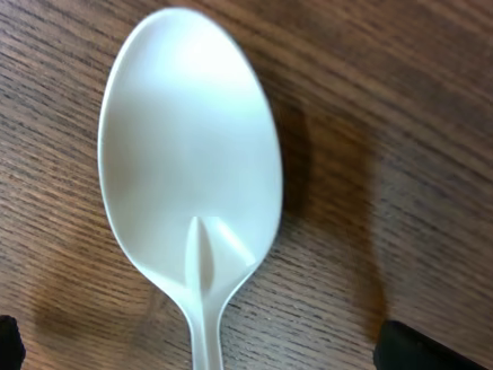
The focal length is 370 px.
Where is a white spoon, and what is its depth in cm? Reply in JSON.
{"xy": [190, 157], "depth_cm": 7.7}
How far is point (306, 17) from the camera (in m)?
0.073
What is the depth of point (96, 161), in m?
0.085
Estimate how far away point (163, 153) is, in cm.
7.6
